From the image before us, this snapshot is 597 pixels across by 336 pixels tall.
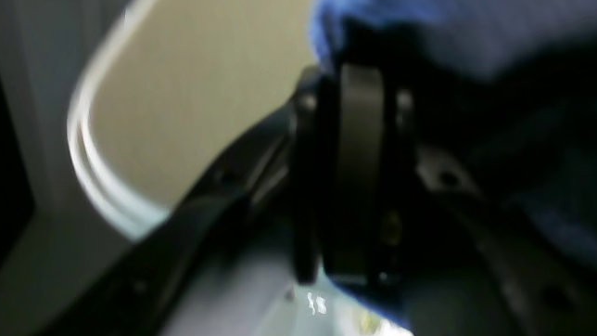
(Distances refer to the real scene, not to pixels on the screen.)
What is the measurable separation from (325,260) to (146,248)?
0.138 feet

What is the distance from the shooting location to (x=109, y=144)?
19.0cm

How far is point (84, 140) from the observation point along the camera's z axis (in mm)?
192

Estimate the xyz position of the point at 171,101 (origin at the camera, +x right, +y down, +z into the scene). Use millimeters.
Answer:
(-51, -27, 211)

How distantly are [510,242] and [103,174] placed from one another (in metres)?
0.152

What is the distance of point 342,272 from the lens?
103 mm

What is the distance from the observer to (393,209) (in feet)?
0.328

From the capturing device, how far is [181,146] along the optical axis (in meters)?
0.200

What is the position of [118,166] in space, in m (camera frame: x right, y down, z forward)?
(-0.063, -0.001, 0.186)

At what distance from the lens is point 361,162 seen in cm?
9.7

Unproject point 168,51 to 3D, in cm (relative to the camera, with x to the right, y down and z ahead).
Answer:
(-5.6, -5.1, 22.3)

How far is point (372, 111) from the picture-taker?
0.317ft

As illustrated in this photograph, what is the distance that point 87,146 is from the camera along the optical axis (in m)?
0.190

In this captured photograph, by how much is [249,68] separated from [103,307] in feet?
0.584

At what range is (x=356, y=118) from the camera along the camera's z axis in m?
0.097
